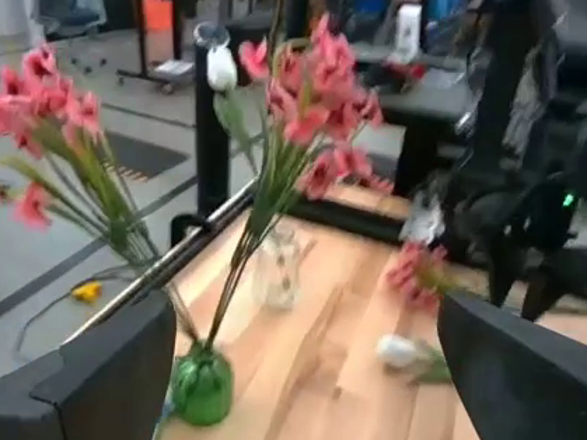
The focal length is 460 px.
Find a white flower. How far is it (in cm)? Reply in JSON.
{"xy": [219, 67], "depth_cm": 51.4}
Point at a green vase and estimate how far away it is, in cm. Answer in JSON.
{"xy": [203, 373], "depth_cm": 45.1}
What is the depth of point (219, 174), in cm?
175.0
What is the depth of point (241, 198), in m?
0.853
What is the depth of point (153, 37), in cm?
443.4
